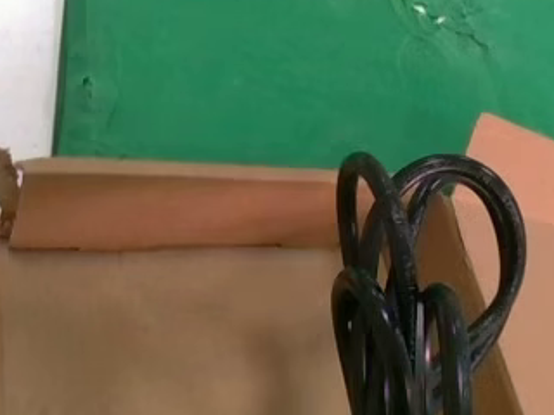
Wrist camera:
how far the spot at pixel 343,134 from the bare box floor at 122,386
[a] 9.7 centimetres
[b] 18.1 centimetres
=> [b]
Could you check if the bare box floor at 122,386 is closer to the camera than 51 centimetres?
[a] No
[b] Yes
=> [b]
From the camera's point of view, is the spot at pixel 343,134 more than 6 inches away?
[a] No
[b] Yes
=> [b]
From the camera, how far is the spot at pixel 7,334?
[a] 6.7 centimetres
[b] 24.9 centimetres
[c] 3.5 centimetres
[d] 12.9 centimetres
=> [b]
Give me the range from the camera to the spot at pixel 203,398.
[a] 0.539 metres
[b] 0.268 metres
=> [b]
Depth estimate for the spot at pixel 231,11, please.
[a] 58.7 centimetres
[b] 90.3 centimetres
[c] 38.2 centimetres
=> [c]
